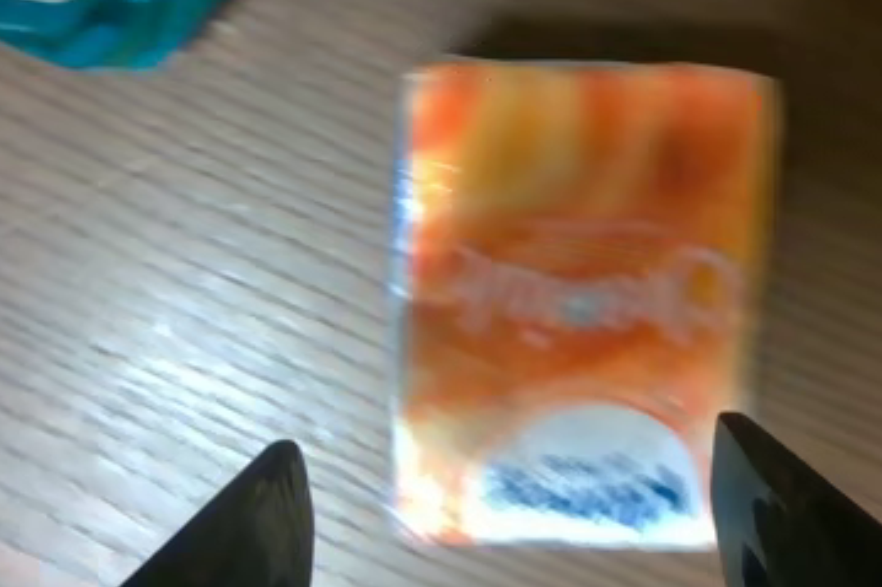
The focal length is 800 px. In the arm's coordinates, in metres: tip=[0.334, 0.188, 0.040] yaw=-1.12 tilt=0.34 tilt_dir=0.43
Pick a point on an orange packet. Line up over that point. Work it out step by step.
Orange packet: pixel (585, 182)
Going straight down, the gripper lands at: (482, 430)
Offset right in the image ≈ 0.014 m
Offset up in the image ≈ 0.036 m
Image right, in the arm's axes = (cos(yaw), sin(yaw)) = (cos(-1.12), sin(-1.12)) = (0.436, -0.900)
Image up, in the arm's axes = (-sin(yaw), cos(yaw)) = (0.900, 0.436)
Move = offset right * image right + offset up * image up = 0.014 * (0.436, -0.900) + 0.036 * (0.900, 0.436) = (0.039, 0.003) m
New position = tip + move = (0.334, 0.188) + (0.039, 0.003) = (0.373, 0.191) m
Length of the move = sqrt(0.039^2 + 0.003^2) = 0.039 m
Lined up before moving (within 0.02 m)? 0.039 >= 0.02, so no
